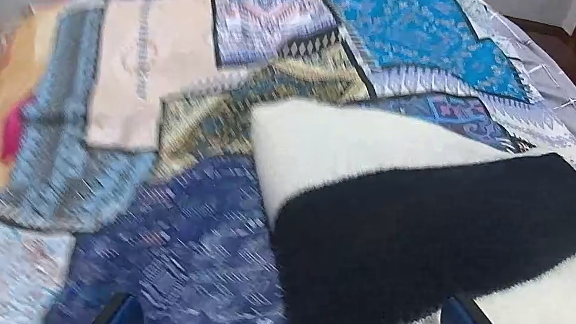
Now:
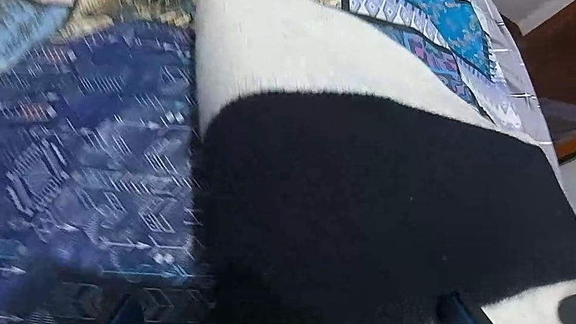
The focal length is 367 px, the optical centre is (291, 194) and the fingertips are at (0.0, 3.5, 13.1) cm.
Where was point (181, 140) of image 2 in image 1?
[264, 239]
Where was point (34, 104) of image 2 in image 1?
[151, 232]
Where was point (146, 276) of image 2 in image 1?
out of view
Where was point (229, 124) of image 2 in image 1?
[287, 222]
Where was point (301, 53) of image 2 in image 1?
[334, 152]
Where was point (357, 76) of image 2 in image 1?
[381, 157]
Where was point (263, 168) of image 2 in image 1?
[311, 246]
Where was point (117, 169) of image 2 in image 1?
[222, 267]
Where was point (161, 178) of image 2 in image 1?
[255, 268]
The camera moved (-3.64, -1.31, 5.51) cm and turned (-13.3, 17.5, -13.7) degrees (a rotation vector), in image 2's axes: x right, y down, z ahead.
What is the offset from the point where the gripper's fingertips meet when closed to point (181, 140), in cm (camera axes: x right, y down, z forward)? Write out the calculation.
In image 1: (264, 239)
Lens distortion: too large to triangulate
Depth by eye ≈ 16.7 cm
Right of the camera ≈ -5.2 cm
Down from the camera ≈ -2.5 cm
Offset = (right, down, depth) − fingertips = (-5.2, -2.5, 16.7) − (0.0, 3.5, 13.1) = (-5.2, -6.0, 3.6) cm
Between the fingers? no
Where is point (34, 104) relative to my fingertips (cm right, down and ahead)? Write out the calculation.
In image 1: (151, 232)
Lens distortion: too large to triangulate
Depth by eye ≈ 15.0 cm
Right of the camera ≈ -13.1 cm
Down from the camera ≈ -4.6 cm
Offset = (right, down, depth) − fingertips = (-13.1, -4.6, 15.0) − (0.0, 3.5, 13.1) = (-13.1, -8.1, 1.9) cm
Between the fingers? no
